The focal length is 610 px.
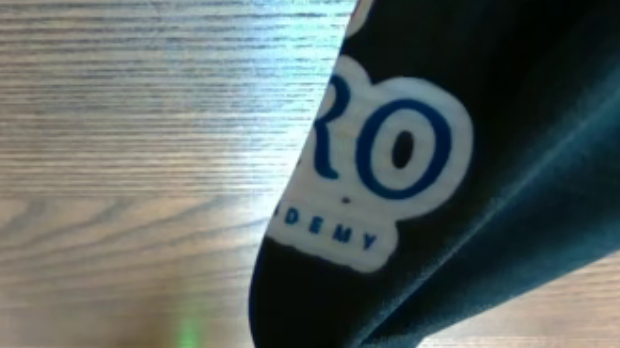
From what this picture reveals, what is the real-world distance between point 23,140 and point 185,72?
0.194 feet

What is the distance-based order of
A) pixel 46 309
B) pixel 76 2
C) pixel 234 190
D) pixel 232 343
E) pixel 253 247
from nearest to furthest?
pixel 76 2 < pixel 234 190 < pixel 253 247 < pixel 46 309 < pixel 232 343

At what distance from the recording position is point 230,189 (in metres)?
0.206

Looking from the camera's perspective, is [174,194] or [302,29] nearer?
[302,29]

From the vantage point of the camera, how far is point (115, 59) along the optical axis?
6.34 inches

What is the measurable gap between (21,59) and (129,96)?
2.9 centimetres

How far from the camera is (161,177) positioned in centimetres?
20.0

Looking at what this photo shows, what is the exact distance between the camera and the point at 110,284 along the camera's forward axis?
0.253m

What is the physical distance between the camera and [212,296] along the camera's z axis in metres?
0.263

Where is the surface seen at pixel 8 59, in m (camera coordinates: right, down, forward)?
(-0.080, -0.030, 0.159)

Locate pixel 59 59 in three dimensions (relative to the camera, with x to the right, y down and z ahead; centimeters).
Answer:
(-6.7, -3.0, 16.0)

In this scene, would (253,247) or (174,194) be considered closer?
(174,194)

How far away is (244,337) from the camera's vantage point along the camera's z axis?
0.297 metres

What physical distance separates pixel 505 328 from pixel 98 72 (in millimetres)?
226

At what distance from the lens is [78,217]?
21.5 cm

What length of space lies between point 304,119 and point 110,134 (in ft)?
0.193

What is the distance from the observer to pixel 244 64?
6.46 inches

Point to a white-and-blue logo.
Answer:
(381, 157)
